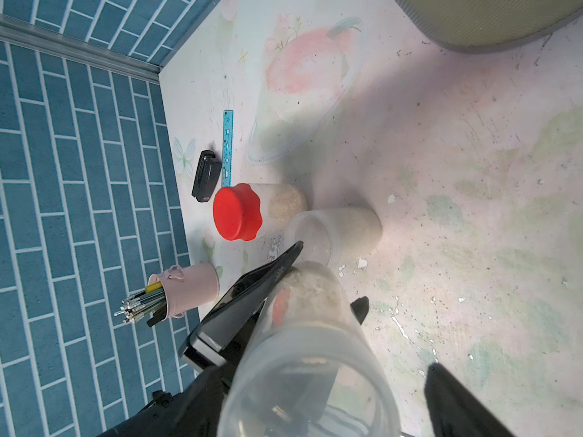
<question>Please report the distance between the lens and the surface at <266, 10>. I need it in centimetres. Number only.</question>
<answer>45.0</answer>
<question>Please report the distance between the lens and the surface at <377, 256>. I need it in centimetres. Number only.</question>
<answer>34.4</answer>
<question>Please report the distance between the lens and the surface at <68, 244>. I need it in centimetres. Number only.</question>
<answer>59.7</answer>
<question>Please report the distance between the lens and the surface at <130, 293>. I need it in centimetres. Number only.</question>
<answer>66.2</answer>
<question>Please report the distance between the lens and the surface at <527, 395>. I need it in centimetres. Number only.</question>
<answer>24.2</answer>
